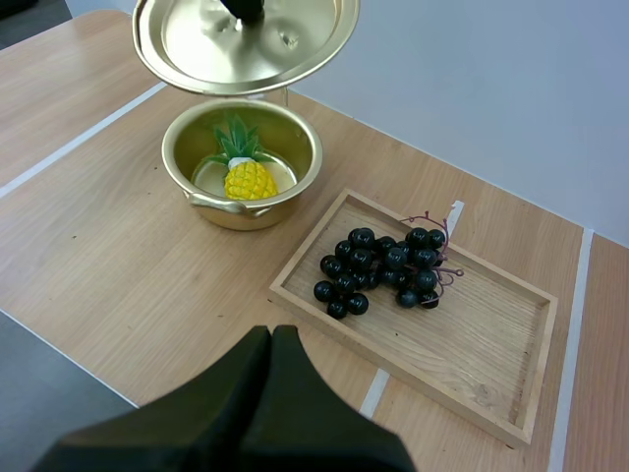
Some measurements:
Q1. What's the range from the camera to the grapes @ (383, 270)? I need it in centimetres. A rough figure will do.
A1. Depth: 37 cm.

Q2. Please report the distance between the lens and the pot @ (277, 210). I need it in centimetres. A rough figure will do.
A2. I'd estimate 40 cm.

Q3. How far into the scene is the spot at pixel (320, 124), counting from the camera? I need it in centimetres. A rough figure will do.
A3. It's about 54 cm away.

Q4. Estimate how far the grapes @ (383, 270) lies from the spot at pixel (58, 97) in the physical scene. I need it in centimetres. A rough figure will do.
A4. 48 cm or so.

